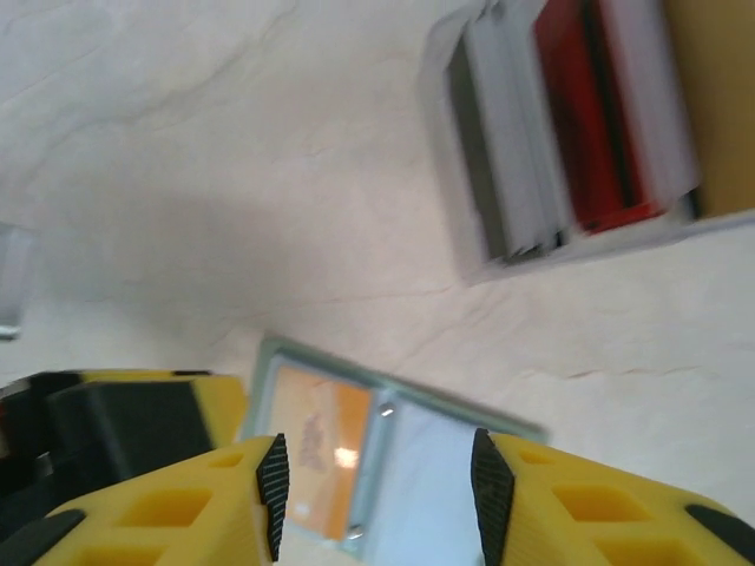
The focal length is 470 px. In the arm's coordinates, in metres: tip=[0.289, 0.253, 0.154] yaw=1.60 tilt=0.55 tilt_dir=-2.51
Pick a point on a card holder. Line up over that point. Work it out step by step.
Card holder: at (472, 413)
Going straight down, the gripper lands at: (474, 351)
Error right in the picture ≈ -0.001 m
Error up in the picture ≈ -0.030 m
Picture right, in the arm's axes = (cos(yaw), sin(yaw)) = (cos(1.60), sin(1.60)) = (-0.029, 1.000)
Picture up, in the arm's axes = (-sin(yaw), cos(yaw)) = (-1.000, -0.029)
Move = error right · picture right + error up · picture up = -0.001 · (-0.029, 1.000) + (-0.030) · (-1.000, -0.029) = (0.030, 0.000) m
Target = tip + move = (0.289, 0.253) + (0.030, 0.000) = (0.319, 0.253) m
Length of the move = √(0.030² + 0.000²) = 0.030 m
Already lined up (within 0.02 m)? 0.030 ≥ 0.02, so no
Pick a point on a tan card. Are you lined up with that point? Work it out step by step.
Tan card: at (714, 100)
Going straight down, the gripper lands at: (474, 351)
Error right in the picture ≈ 0.081 m
Error up in the picture ≈ 0.089 m
Picture right, in the arm's axes = (cos(yaw), sin(yaw)) = (cos(1.60), sin(1.60)) = (-0.029, 1.000)
Picture up, in the arm's axes = (-sin(yaw), cos(yaw)) = (-1.000, -0.029)
Move = error right · picture right + error up · picture up = 0.081 · (-0.029, 1.000) + 0.089 · (-1.000, -0.029) = (-0.091, 0.078) m
Target = tip + move = (0.289, 0.253) + (-0.091, 0.078) = (0.198, 0.331) m
Length of the move = √((-0.091)² + 0.078²) = 0.120 m
Lined up (within 0.02 m)? 0.120 ≥ 0.02, so no
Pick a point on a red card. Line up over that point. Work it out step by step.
Red card: at (586, 118)
Going straight down, the gripper lands at: (474, 351)
Error right in the picture ≈ 0.047 m
Error up in the picture ≈ 0.092 m
Picture right, in the arm's axes = (cos(yaw), sin(yaw)) = (cos(1.60), sin(1.60)) = (-0.029, 1.000)
Picture up, in the arm's axes = (-sin(yaw), cos(yaw)) = (-1.000, -0.029)
Move = error right · picture right + error up · picture up = 0.047 · (-0.029, 1.000) + 0.092 · (-1.000, -0.029) = (-0.093, 0.044) m
Target = tip + move = (0.289, 0.253) + (-0.093, 0.044) = (0.196, 0.297) m
Length of the move = √((-0.093)² + 0.044²) = 0.103 m
Already lined up (within 0.02 m)? 0.103 ≥ 0.02, so no
